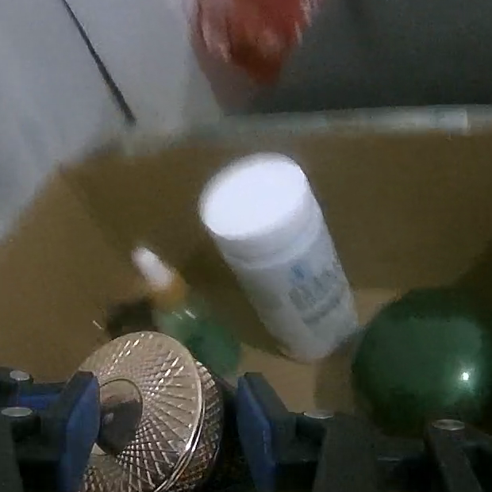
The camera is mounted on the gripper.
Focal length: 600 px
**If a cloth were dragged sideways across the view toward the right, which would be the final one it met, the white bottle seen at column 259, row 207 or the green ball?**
the green ball

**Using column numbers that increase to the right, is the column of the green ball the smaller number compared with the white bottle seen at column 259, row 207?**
no

